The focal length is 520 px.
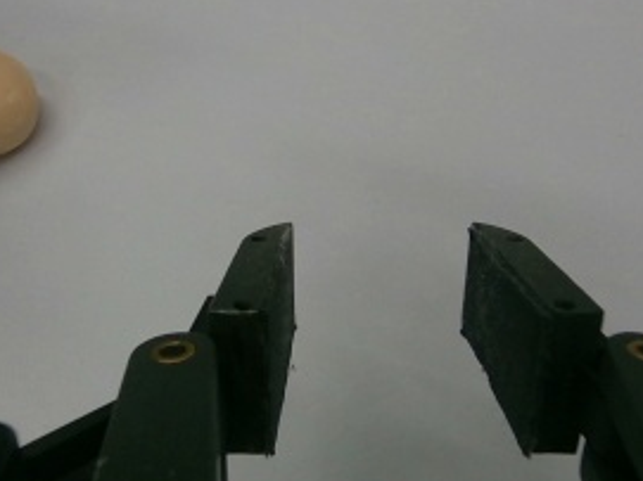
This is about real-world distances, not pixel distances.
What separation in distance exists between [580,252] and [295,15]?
0.16 metres

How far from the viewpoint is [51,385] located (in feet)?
0.46

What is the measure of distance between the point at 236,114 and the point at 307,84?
3.2 cm

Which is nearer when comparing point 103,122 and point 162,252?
point 162,252

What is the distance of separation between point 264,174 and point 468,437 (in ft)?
0.35

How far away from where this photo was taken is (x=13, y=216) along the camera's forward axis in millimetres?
175

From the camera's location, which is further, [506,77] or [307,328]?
[506,77]

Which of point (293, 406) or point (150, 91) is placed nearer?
point (293, 406)

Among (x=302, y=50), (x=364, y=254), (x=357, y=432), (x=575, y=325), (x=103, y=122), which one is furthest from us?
(x=302, y=50)

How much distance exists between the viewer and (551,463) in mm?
124

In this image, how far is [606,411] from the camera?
6.6 cm

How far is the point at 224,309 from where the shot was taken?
73 mm

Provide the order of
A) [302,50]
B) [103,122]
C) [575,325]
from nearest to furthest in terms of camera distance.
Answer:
[575,325] → [103,122] → [302,50]

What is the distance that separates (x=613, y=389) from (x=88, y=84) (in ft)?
0.71

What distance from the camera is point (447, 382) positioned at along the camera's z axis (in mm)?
137

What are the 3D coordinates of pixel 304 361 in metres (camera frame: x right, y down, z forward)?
(-0.004, 0.033, 0.142)

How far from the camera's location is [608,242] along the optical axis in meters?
0.16

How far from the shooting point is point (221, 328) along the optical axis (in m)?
0.07

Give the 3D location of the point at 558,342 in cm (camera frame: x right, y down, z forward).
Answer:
(3.3, 1.4, 7.0)

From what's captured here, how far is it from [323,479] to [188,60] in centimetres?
17.5

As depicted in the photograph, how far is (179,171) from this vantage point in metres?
0.18

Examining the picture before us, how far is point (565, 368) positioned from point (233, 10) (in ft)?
0.74

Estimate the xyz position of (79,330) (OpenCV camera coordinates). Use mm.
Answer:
(-69, 26, 150)
